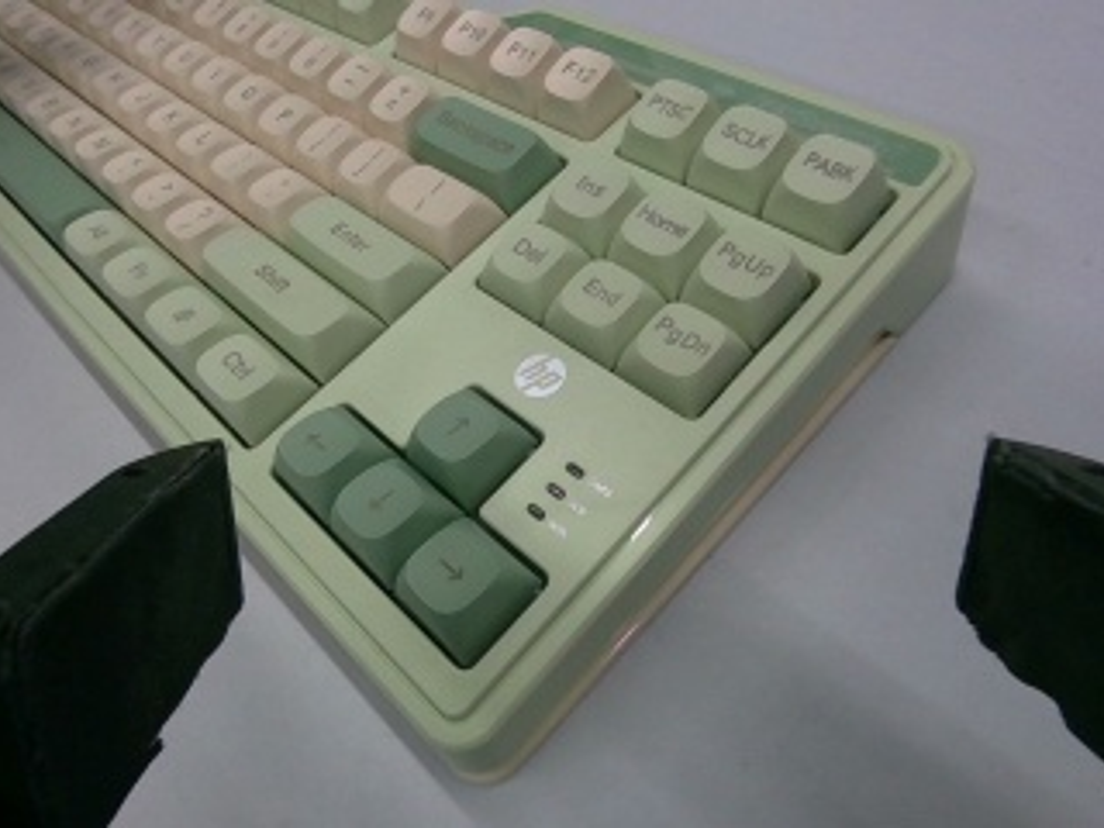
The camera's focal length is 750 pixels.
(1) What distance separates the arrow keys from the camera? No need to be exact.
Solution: about 13 cm
